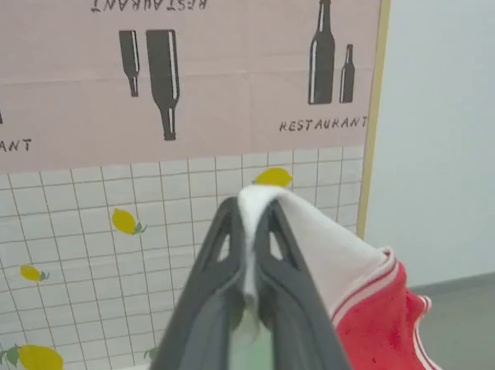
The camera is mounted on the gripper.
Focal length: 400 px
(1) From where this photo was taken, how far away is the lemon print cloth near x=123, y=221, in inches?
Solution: 28 in.
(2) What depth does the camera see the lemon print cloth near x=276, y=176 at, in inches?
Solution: 29 in.
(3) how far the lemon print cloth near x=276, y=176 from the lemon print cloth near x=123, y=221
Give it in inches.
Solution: 11 in.
